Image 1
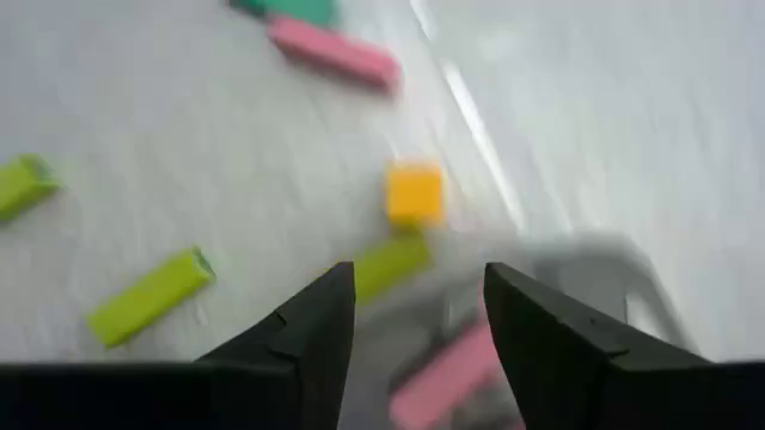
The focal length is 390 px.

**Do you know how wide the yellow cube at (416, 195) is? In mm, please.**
32

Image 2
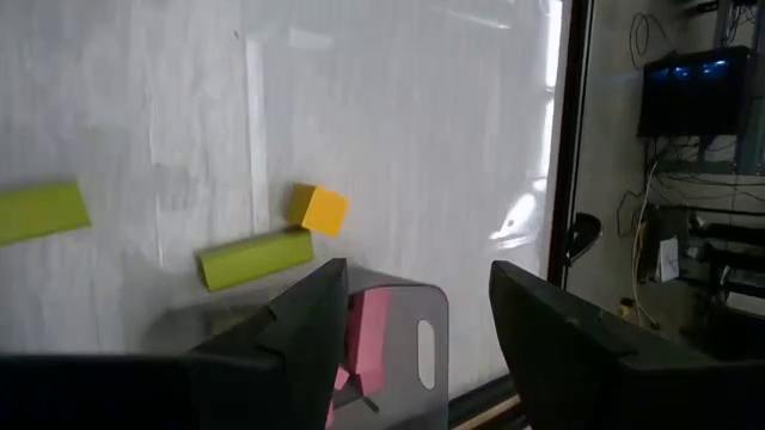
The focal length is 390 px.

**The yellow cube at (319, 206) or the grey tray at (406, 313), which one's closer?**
yellow cube

